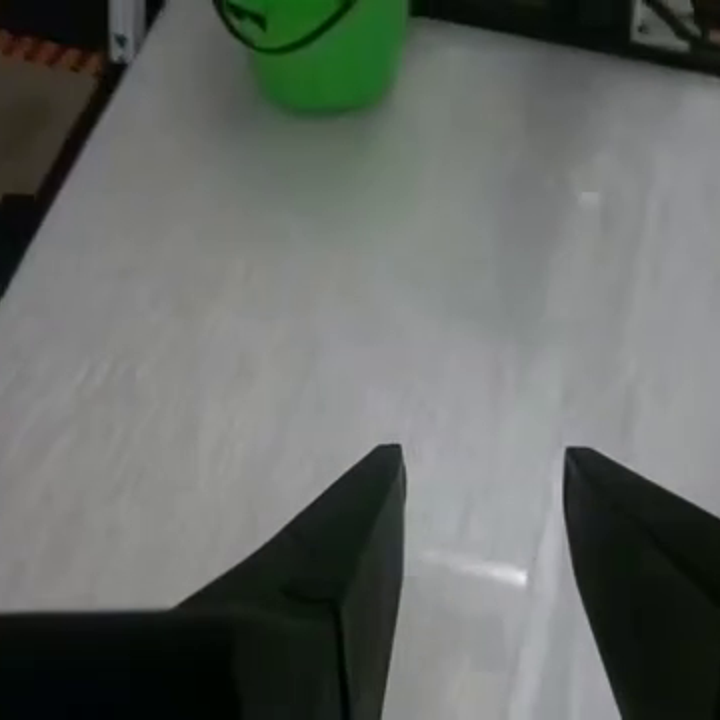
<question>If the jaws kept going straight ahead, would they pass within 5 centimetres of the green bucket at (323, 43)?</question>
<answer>no</answer>
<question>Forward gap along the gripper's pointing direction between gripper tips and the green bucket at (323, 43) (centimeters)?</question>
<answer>roughly 37.8 centimetres</answer>
